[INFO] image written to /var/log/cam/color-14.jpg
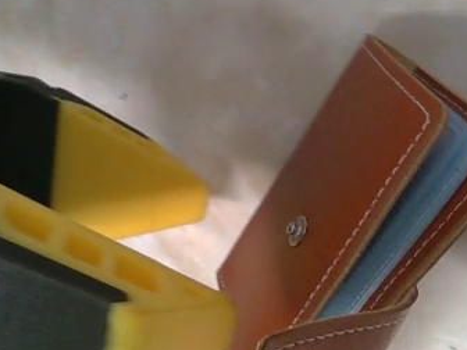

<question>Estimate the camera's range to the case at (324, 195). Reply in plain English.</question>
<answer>From the look of it, the case at (324, 195) is 15.7 cm from the camera.</answer>
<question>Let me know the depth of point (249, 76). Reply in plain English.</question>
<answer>Looking through the camera, point (249, 76) is about 21.9 cm away.</answer>
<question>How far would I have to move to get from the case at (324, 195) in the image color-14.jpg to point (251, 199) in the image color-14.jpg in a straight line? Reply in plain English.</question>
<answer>The segment joining the case at (324, 195) in the image color-14.jpg and point (251, 199) in the image color-14.jpg has a length of 6.1 cm.</answer>
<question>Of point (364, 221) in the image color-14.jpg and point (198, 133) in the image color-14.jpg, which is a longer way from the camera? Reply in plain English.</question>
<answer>Comparing point (364, 221) in the image color-14.jpg with point (198, 133) in the image color-14.jpg, the object at greater depth is point (198, 133) in the image color-14.jpg.</answer>
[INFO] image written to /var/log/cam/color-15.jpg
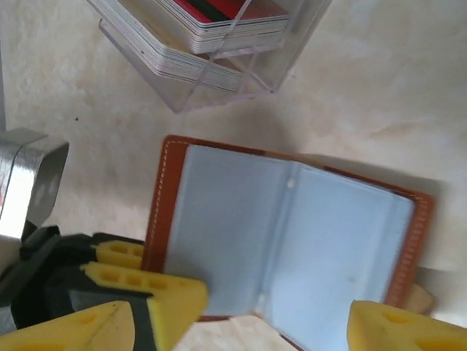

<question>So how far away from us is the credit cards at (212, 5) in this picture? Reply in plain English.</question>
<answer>The range from the camera to the credit cards at (212, 5) is 16.9 cm.</answer>
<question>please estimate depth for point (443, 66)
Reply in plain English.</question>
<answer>Point (443, 66) appears at a camera distance of 15.3 cm.</answer>
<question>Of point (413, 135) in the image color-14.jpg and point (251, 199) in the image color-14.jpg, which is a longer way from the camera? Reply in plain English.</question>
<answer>Of the pair point (413, 135) in the image color-14.jpg and point (251, 199) in the image color-14.jpg, the one farther out is point (251, 199) in the image color-14.jpg.</answer>
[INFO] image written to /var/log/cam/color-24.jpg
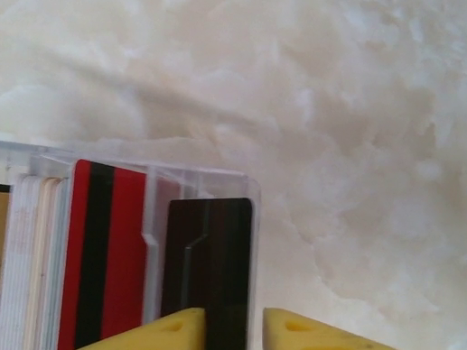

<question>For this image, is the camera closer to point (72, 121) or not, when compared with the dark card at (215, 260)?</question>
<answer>No</answer>
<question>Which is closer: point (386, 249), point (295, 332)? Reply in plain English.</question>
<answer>Comparing point (386, 249) and point (295, 332), the smaller distance from the camera belongs to point (295, 332).</answer>
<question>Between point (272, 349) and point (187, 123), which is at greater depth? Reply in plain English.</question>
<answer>Of point (272, 349) and point (187, 123), the more remote from the camera is point (187, 123).</answer>
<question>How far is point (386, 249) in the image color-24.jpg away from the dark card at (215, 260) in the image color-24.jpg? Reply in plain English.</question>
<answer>A string stretched from point (386, 249) in the image color-24.jpg to the dark card at (215, 260) in the image color-24.jpg would measure 13.0 cm.</answer>
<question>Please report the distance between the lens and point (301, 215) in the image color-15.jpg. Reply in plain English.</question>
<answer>The estimated depth of point (301, 215) in the image color-15.jpg from the camera is 19.0 cm.</answer>
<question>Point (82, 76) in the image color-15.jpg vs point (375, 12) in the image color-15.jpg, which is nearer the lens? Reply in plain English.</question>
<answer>Looking at point (82, 76) in the image color-15.jpg and point (375, 12) in the image color-15.jpg, the camera sits closer to point (375, 12) in the image color-15.jpg.</answer>
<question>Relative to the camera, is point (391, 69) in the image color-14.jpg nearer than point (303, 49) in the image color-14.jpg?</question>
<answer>Yes</answer>
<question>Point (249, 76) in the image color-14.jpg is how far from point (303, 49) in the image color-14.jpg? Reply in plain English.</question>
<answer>The actual distance between point (303, 49) in the image color-14.jpg and point (249, 76) in the image color-14.jpg is close to 2.7 cm.</answer>
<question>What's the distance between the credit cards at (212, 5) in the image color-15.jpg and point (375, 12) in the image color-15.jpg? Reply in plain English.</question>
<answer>The segment joining the credit cards at (212, 5) in the image color-15.jpg and point (375, 12) in the image color-15.jpg has a length of 8.0 cm.</answer>
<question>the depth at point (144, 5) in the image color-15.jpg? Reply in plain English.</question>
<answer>The range from the camera to point (144, 5) in the image color-15.jpg is 18.3 cm.</answer>
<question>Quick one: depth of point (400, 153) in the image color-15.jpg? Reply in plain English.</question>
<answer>The picture puts point (400, 153) in the image color-15.jpg at a depth of 16.7 cm.</answer>
